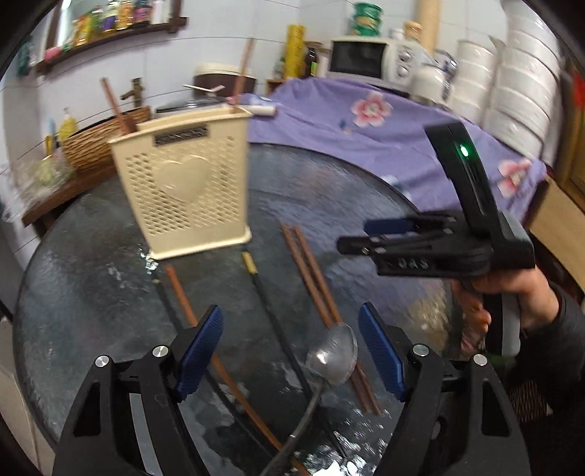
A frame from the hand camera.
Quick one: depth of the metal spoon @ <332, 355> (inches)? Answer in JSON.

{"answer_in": 7}

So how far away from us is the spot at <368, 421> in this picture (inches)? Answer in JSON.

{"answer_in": 5}

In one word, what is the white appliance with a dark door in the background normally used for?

Heating

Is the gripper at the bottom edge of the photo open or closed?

The gripper at the bottom edge is open.

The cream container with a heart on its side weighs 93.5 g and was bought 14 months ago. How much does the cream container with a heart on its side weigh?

The cream container weighs 93.5 g.

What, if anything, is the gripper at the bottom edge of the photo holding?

Nothing is being held

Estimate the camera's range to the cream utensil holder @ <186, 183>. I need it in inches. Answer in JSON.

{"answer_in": 8}

